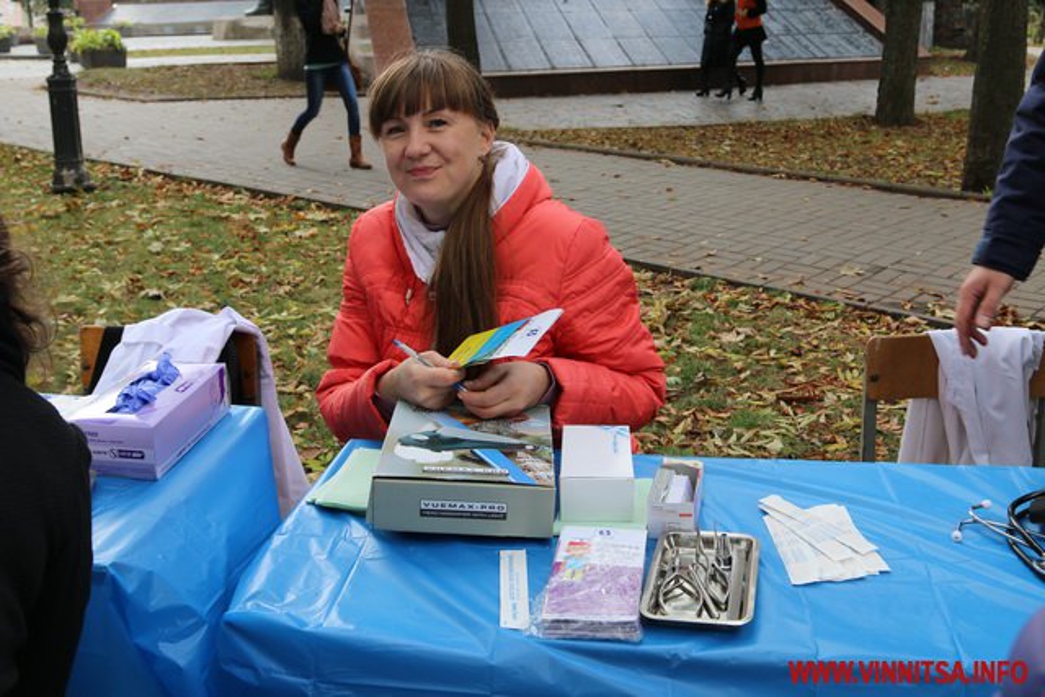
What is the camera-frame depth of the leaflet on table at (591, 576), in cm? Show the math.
Edges: (591, 526), (591, 639)
Real size across the line of sight ~ 17.8 cm
Size in pixels = 639 - 526 = 113 px
Focal length ~ 1080 px
Depth = focal length * real size / size in pixels = 1080 * 17.8 / 113 = 170.1 cm
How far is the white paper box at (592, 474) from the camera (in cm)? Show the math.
Edges: (597, 425), (597, 522)
Real size across the line of sight ~ 17.4 cm
Size in pixels = 522 - 425 = 97 px
Depth = focal length * real size / size in pixels = 1080 * 17.4 / 97 = 193.7 cm
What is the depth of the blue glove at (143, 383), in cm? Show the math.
Edges: (107, 412), (170, 357)
Real size across the line of sight ~ 16.7 cm
Size in pixels = sqrt((170 - 107)**2 + (412 - 357)**2) = 84 px
Depth = focal length * real size / size in pixels = 1080 * 16.7 / 84 = 214.7 cm
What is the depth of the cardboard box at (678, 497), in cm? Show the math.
Edges: (666, 458), (658, 538)
Real size across the line of sight ~ 14.4 cm
Size in pixels = sqrt((666 - 658)**2 + (538 - 458)**2) = 80 px
Depth = focal length * real size / size in pixels = 1080 * 14.4 / 80 = 194.4 cm
